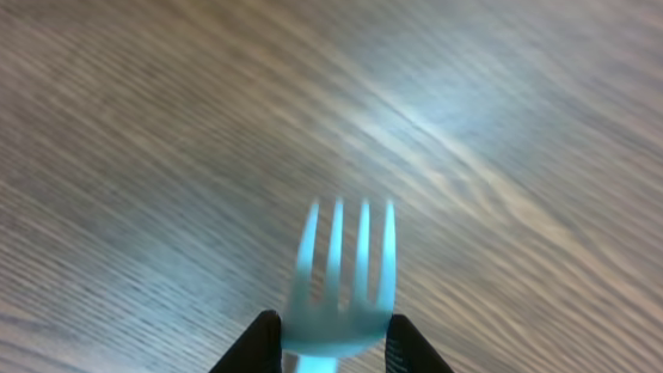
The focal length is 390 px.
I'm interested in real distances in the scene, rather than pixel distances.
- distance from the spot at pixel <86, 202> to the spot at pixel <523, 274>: 19.1cm
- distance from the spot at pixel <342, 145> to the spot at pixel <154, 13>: 8.4cm
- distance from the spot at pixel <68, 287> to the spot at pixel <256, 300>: 7.9cm
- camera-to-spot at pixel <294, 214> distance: 16.2cm
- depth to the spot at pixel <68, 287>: 16.3cm
